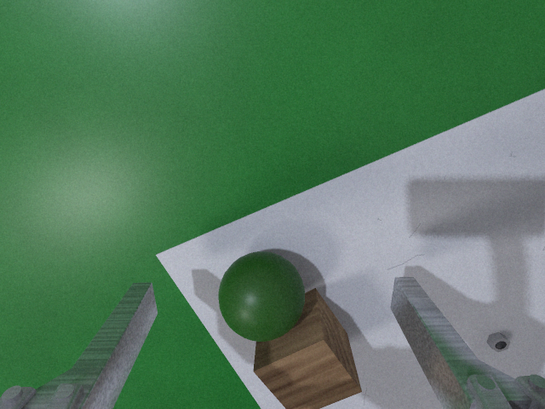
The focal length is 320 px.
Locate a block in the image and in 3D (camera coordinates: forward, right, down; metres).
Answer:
(309, 360), at (0.152, 0.018, 0.074)

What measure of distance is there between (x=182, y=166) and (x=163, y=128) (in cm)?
2.0

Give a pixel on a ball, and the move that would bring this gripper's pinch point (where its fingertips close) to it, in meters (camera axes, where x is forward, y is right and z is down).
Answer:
(261,296), offset (-0.007, -0.005, -0.002)

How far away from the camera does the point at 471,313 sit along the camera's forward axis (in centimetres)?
18.7

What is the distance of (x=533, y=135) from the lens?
14.9cm

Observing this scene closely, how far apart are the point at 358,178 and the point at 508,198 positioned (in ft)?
0.249

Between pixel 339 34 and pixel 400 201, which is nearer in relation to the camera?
pixel 339 34

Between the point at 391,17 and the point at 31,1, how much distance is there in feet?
0.494

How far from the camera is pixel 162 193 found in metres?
0.166

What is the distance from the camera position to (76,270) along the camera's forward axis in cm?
18.5

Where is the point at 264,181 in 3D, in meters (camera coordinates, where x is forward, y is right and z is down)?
(0.162, -0.004, -0.011)

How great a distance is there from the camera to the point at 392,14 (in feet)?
0.437

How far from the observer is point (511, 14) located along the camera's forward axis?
0.432 feet

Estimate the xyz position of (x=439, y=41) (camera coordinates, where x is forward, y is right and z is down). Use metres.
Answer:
(0.136, 0.071, -0.069)

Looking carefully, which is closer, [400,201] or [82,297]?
[400,201]

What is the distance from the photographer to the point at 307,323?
0.533 ft

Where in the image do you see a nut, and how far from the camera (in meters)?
(498, 342), 0.194 meters

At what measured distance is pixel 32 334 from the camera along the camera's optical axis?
0.668 feet

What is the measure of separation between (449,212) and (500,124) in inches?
1.82
